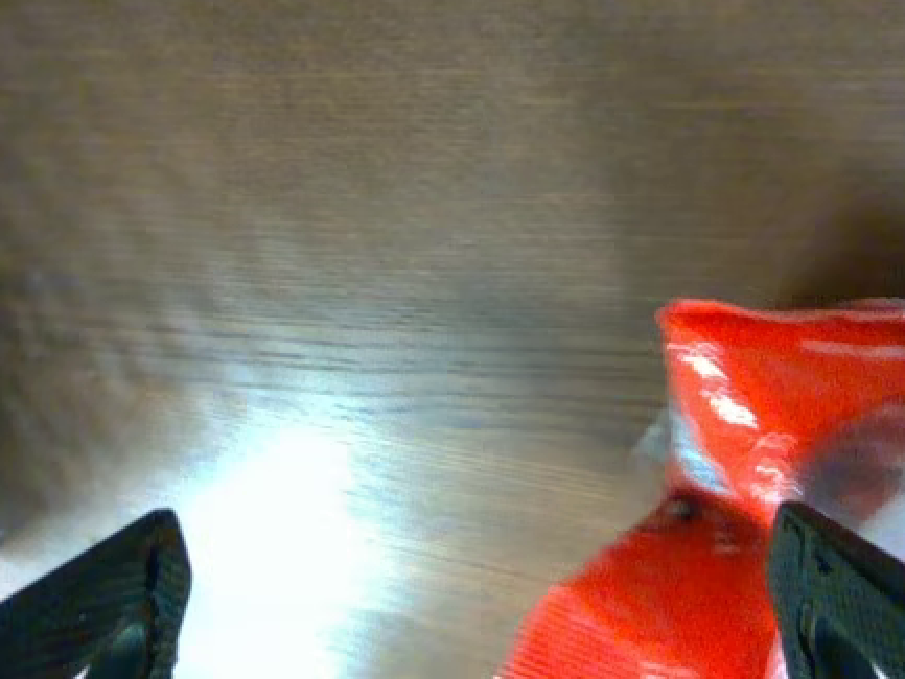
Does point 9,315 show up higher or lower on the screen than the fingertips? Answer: Higher.
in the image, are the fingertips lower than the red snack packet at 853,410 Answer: Yes.
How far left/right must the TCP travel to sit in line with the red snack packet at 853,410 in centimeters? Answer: 7.2 cm to the right.
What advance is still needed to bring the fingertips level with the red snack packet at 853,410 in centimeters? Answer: Approx. 3.7 cm.
